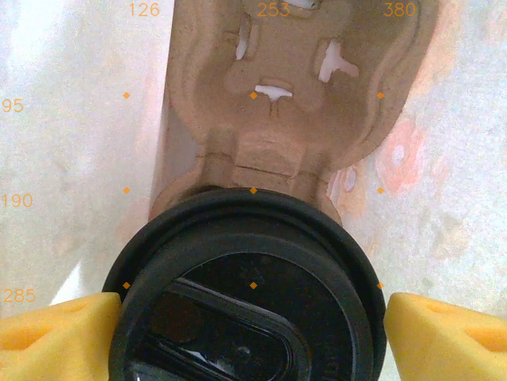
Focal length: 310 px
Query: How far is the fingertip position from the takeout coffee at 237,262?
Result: 1.7 cm
